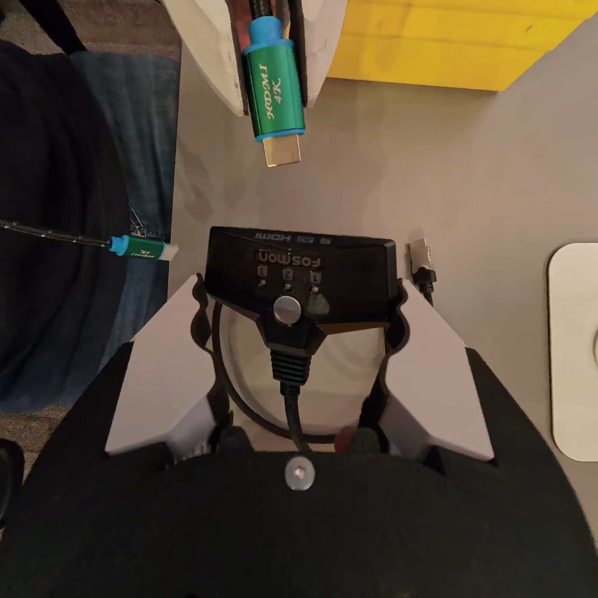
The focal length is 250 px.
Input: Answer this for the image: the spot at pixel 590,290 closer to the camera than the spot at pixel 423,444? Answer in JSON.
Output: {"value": false}
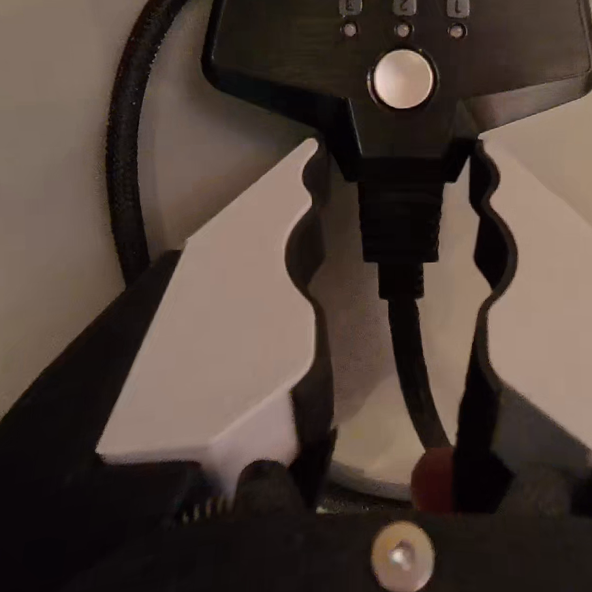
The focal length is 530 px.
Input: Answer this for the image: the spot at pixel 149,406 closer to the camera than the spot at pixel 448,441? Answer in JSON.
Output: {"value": true}
